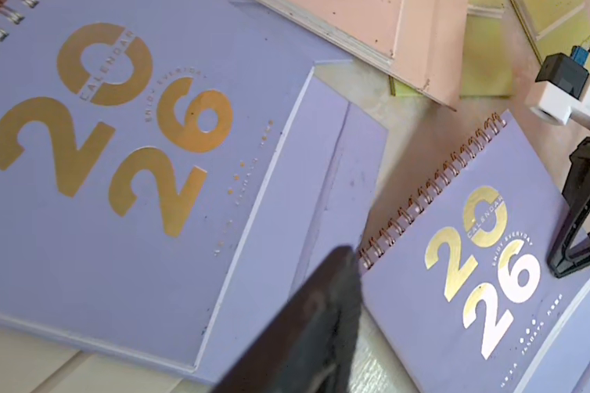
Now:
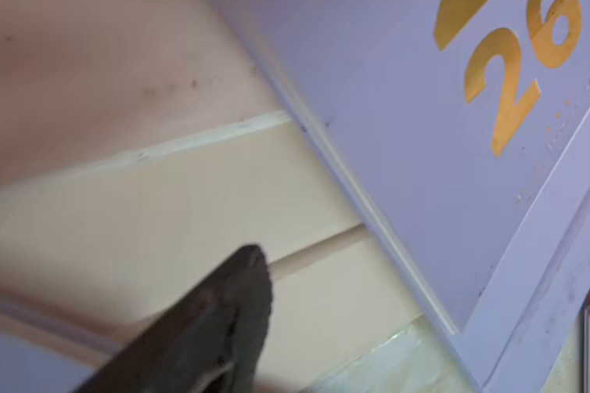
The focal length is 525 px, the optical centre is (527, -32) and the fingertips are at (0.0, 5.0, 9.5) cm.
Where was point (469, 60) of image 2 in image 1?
[109, 188]
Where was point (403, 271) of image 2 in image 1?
[129, 358]
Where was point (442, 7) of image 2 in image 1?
[59, 167]
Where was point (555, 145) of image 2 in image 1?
[246, 197]
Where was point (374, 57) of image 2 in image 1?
[3, 233]
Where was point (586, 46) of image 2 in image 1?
[245, 117]
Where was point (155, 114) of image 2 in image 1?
out of view
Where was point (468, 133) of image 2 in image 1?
[134, 236]
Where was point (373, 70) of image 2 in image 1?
[7, 241]
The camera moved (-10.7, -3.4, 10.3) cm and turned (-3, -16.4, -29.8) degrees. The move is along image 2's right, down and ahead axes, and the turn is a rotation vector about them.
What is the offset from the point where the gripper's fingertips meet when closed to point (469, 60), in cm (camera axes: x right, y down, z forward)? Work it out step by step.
Match in image 1: (109, 188)
Lens distortion: small
With the camera's turn undone = (109, 188) rotated by (3, 16.4, 29.8) degrees = (276, -36)
Shift in x = 276 - 469 = -193 px
Pixels from centre = 276 - 527 = -251 px
Depth = (focal length * move right - pixels from centre * move ahead) / shift = (525 * (-10.7) - (-251) * 10.3) / (-193) = (-5617.5 - (-2585.3)) / (-193) = -3032.2 / (-193) = 15.7 cm
Right of the camera ~ -1.8 cm
Down from the camera ~ 2.6 cm
From the fingertips = (right, down, depth) - fingertips = (-1.8, 2.6, 15.7) - (0.0, 5.0, 9.5) = (-1.8, -2.4, 6.2) cm
Between the fingers? no
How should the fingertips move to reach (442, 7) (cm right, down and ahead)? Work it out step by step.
Match in image 1: (59, 167)
Lens distortion: small
With the camera's turn undone = (59, 167) rotated by (3, 16.4, 29.8) degrees = (255, -71)
Shift in x = 255 - 442 = -187 px
Pixels from centre = 255 - 527 = -272 px
Depth = (focal length * move right - pixels from centre * move ahead) / shift = (525 * (-10.7) - (-272) * 10.3) / (-187) = (-5617.5 - (-2801.6)) / (-187) = -2815.9 / (-187) = 15.1 cm
Right of the camera = (x - centre x) * depth / focal length = (442 - 527) * 15.1 / 525 = -2.4 cm
Down from the camera = (y - centre y) * depth / focal length = (7 - (-32)) * 15.1 / 525 = 1.1 cm
From the fingertips = (right, down, depth) - fingertips = (-2.4, 1.1, 15.1) - (0.0, 5.0, 9.5) = (-2.4, -3.9, 5.6) cm
Between the fingers? no
